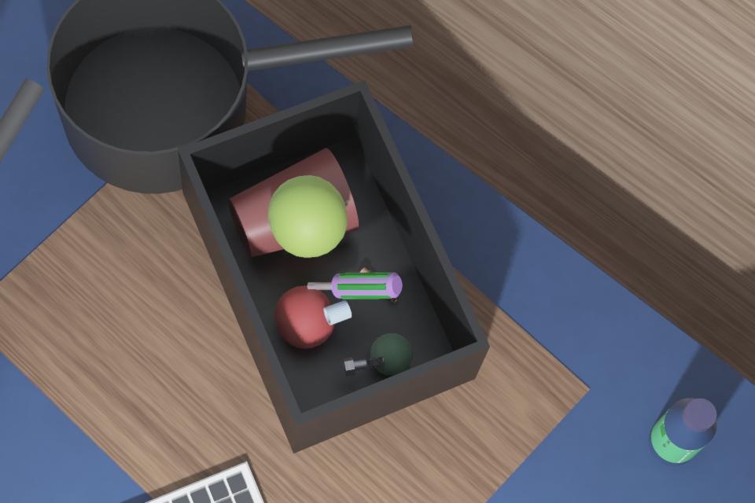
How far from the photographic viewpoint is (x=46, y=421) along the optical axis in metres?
1.703

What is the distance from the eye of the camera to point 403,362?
5.597 feet

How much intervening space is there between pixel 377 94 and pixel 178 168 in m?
0.524

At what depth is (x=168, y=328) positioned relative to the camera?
174.1 cm

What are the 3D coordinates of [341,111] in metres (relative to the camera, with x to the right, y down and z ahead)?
(-0.036, -0.143, 1.739)

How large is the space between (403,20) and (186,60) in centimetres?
28.1

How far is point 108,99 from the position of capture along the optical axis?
1815 mm

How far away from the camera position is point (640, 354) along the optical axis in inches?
69.55

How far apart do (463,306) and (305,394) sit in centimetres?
19.7

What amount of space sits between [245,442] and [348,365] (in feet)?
0.429

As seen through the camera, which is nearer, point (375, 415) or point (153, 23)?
point (375, 415)

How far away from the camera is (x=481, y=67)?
193.8 centimetres

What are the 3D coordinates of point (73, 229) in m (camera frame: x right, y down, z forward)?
(-0.314, -0.023, 1.769)

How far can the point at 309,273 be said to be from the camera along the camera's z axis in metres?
1.766

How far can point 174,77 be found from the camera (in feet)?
5.998
